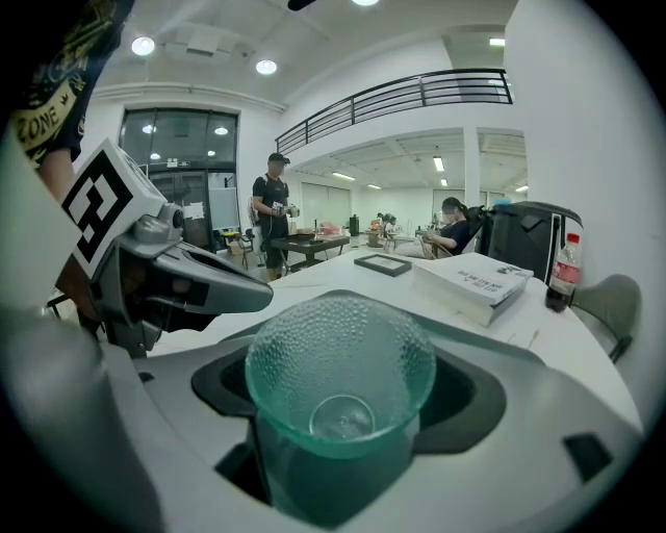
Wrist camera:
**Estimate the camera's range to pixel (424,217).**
roughly 528 centimetres

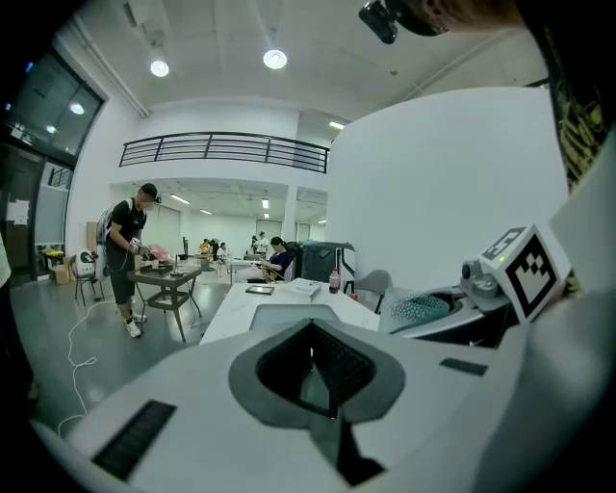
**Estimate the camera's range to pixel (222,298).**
roughly 231 centimetres

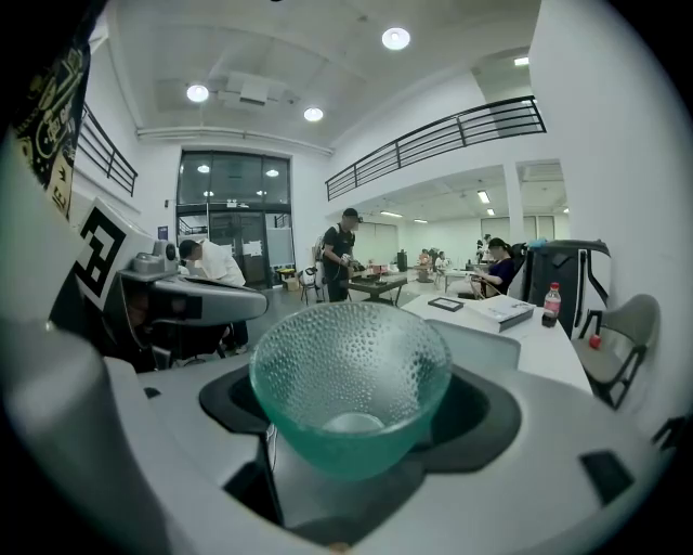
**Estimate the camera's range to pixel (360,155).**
roughly 423 centimetres

